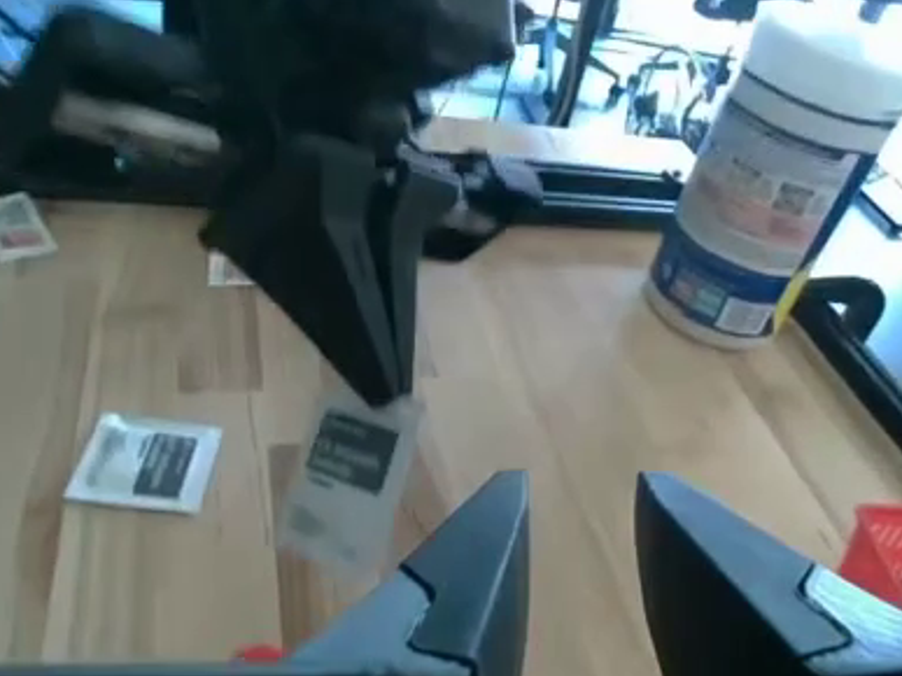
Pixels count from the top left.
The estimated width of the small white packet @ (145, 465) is 5.7 cm.
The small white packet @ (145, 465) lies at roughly 35.8 cm from the camera.
